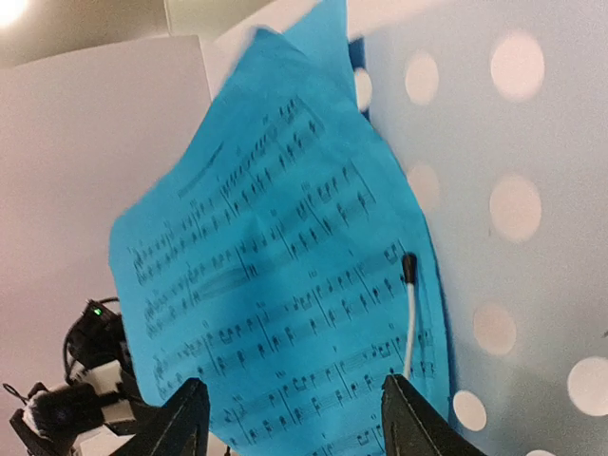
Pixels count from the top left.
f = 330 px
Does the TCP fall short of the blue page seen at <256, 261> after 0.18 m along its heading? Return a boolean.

False

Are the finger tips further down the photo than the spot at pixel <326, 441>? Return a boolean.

False

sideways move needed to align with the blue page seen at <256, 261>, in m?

0.020 m left

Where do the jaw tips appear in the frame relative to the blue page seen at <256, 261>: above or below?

Below

